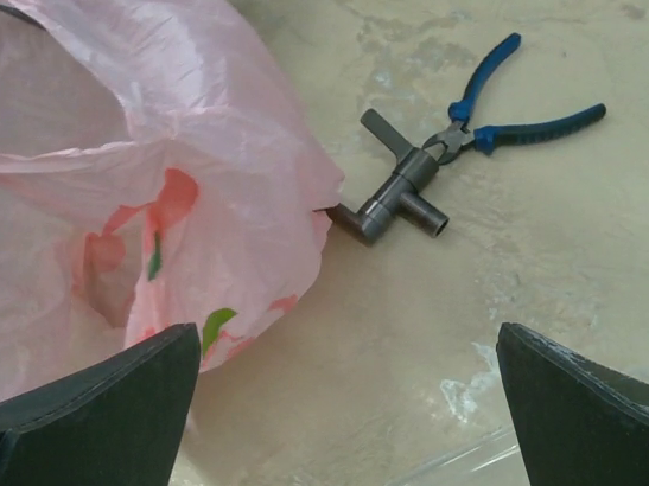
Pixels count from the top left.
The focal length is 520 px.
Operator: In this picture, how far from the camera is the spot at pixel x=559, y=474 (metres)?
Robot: about 0.102 metres
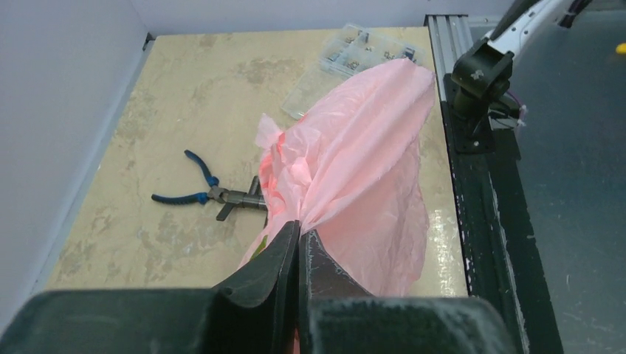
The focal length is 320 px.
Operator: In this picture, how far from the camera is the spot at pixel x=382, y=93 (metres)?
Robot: about 0.197 metres
